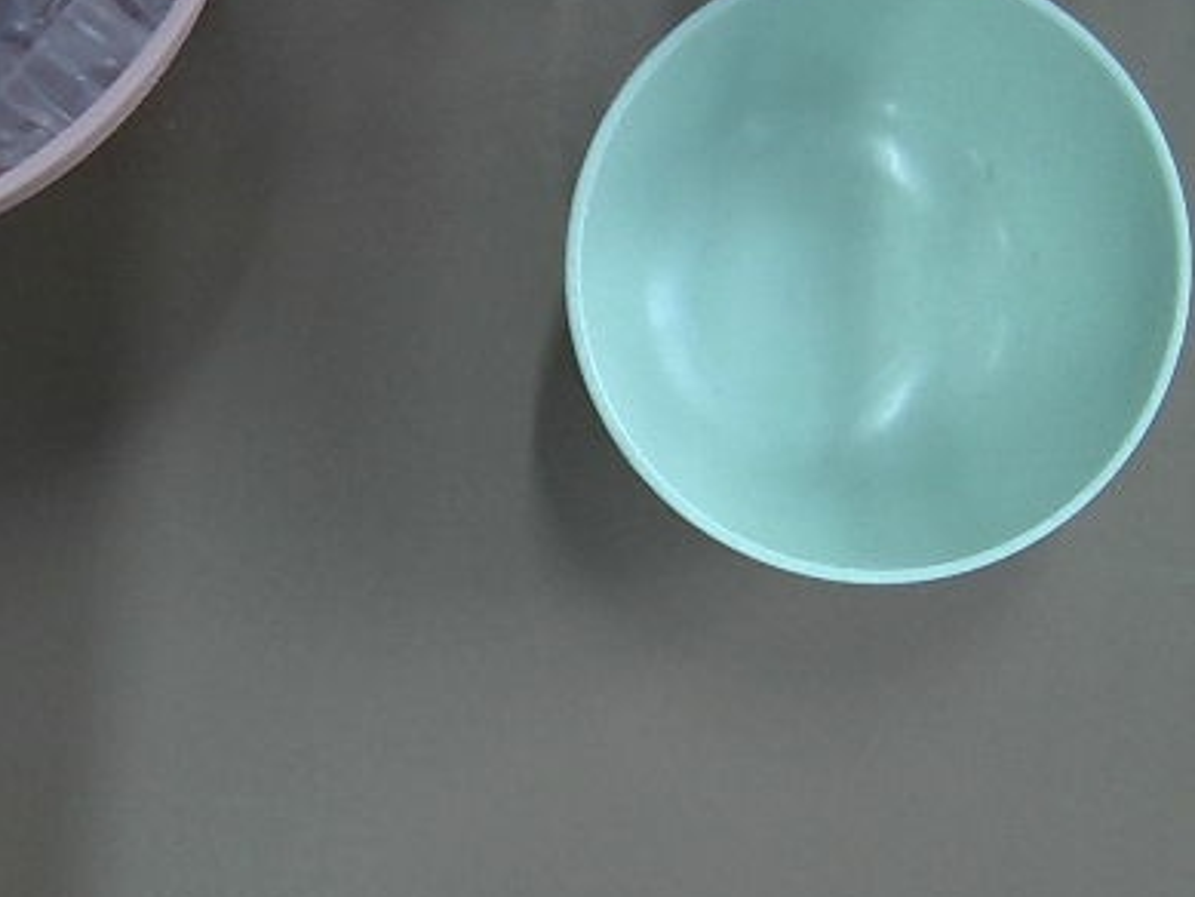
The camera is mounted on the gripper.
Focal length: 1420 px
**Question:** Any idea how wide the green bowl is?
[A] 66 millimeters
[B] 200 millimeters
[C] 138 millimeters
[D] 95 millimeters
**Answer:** [C]

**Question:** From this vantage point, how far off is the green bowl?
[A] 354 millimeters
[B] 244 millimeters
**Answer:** [A]

